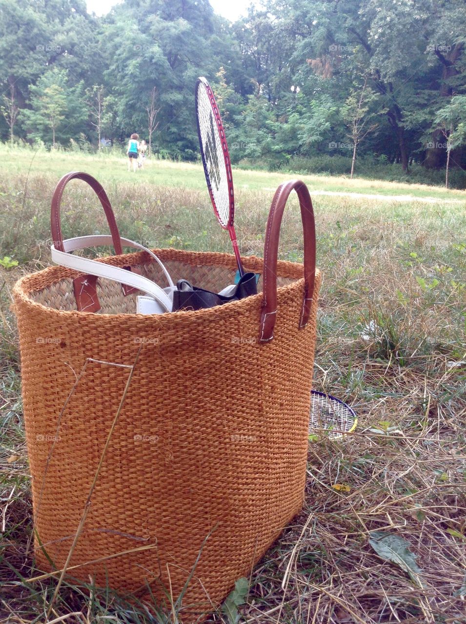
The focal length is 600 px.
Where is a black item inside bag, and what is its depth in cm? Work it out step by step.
Location: (209, 297)
Opposite edges: (173, 301), (256, 286)
Span in the image = sqrt((256 - 173)^2 + (301 - 286)^2) = 84 px
Real span ≈ 11.5 cm
Distance = focal length * real span / span in the image = 600 * 11.5 / 84 = 82.1 cm
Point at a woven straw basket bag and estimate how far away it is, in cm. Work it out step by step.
Location: (170, 416)
Opposite edges: (129, 591), (282, 185)
Span in the image = sqrt((282 - 129)^2 + (591 - 185)^2) = 434 px
Real span ≈ 47.8 cm
Distance = focal length * real span / span in the image = 600 * 47.8 / 434 = 66.1 cm
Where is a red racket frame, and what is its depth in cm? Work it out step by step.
Location: (228, 168)
Opposite edges: (202, 77), (241, 275)
Span in the image = sqrt((241 - 202)^2 + (275 - 77)^2) = 202 px
Real span ≈ 27.0 cm
Distance = focal length * real span / span in the image = 600 * 27.0 / 202 = 80.2 cm
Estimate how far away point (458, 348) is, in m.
1.195
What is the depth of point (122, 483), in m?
0.639
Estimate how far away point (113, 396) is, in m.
0.622
